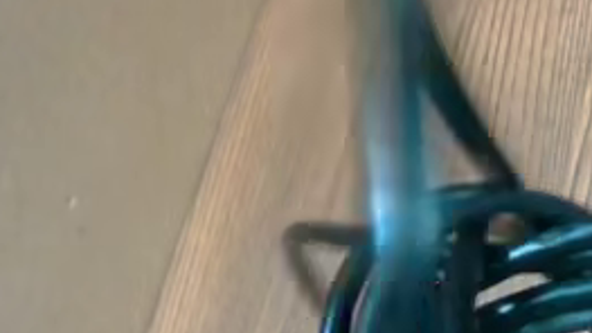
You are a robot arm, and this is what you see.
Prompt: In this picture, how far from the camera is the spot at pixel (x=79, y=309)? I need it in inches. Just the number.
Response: 24.9

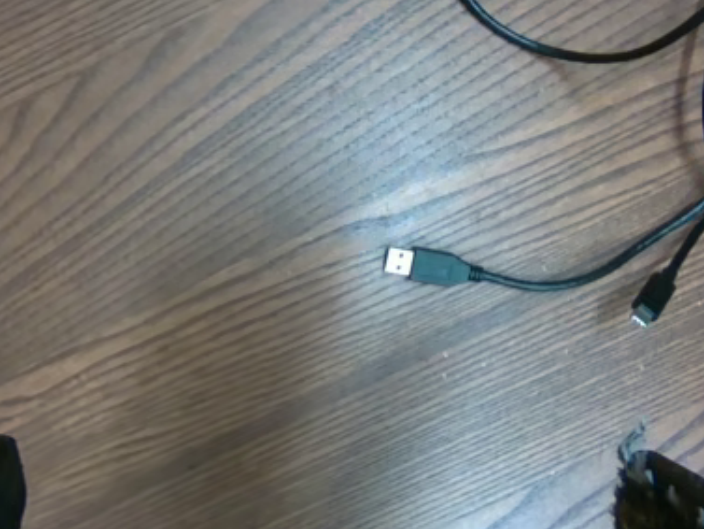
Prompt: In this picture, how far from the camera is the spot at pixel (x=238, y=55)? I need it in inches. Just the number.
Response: 11.7

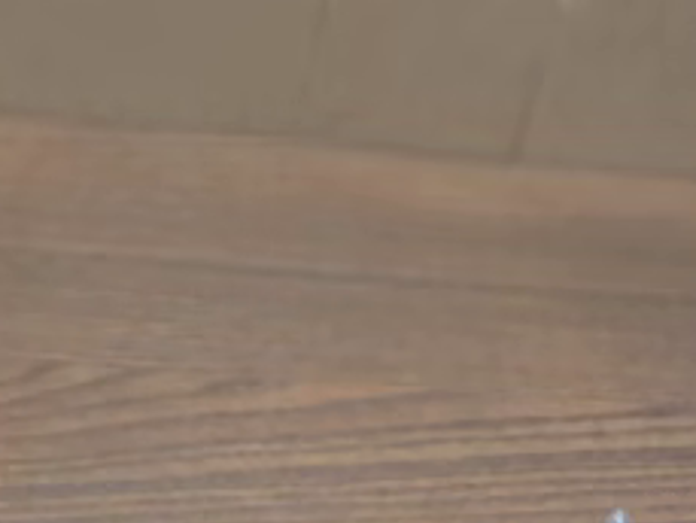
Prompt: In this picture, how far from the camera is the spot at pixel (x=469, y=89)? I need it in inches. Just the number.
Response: 26.0

